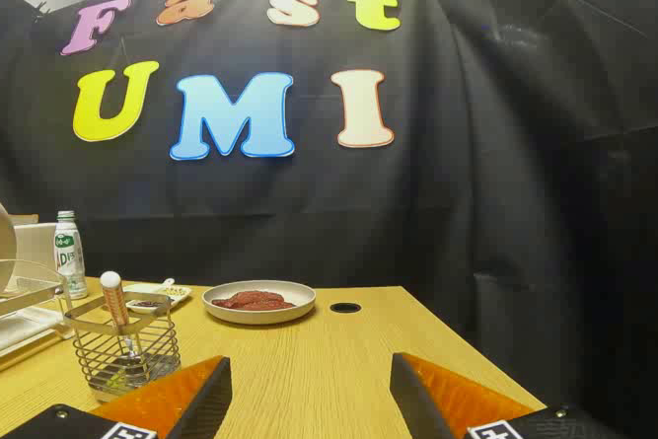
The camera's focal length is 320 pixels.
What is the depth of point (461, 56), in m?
0.813
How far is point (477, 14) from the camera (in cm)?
68.6
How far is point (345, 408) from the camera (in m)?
0.241
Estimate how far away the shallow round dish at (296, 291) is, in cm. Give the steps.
True size ≈ 19.4 cm
Opposite edges: (203, 302), (314, 302)
Size in pixels = 314 - 203 = 111 px
Distance from the camera = focal length * true size / size in pixels = 320 * 19.4 / 111 = 55.9 cm
